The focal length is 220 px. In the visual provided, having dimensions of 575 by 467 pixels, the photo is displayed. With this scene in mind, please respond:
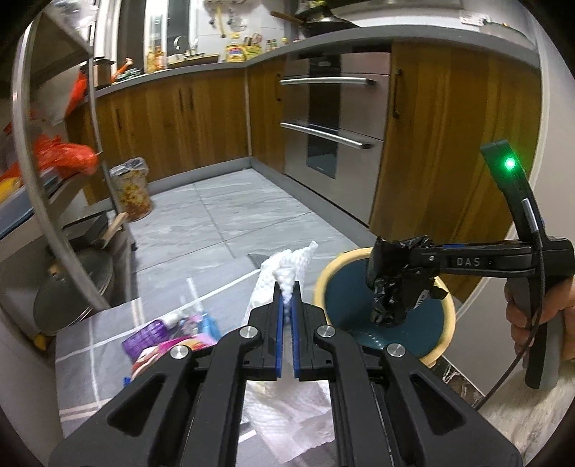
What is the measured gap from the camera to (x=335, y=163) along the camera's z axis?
800mm

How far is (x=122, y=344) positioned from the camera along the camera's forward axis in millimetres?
247

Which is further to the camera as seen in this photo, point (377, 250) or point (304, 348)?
point (377, 250)

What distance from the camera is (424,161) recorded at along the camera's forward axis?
0.479m

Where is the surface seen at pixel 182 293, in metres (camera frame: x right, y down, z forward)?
(-0.196, 0.110, 0.379)

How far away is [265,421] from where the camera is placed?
0.432 feet

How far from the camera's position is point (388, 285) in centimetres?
21.4

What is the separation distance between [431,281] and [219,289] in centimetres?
34.2

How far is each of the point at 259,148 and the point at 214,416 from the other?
57.53 inches

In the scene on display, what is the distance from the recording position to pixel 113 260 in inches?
23.87

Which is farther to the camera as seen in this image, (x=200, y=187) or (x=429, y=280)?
(x=200, y=187)

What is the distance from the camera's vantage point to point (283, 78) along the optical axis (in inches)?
33.87

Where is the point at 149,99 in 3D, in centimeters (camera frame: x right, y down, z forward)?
(-80.0, -80.3, 93.5)

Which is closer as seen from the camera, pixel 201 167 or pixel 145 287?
pixel 145 287

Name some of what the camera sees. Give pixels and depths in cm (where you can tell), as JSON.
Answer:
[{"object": "wrappers", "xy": [164, 334], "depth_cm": 29.1}, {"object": "bin", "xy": [447, 313], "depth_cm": 29.0}, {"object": "grey cloth", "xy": [82, 345]}]

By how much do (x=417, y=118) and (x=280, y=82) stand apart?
0.653 metres

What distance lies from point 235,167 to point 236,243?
33.10 inches

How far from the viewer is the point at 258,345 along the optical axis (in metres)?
0.075
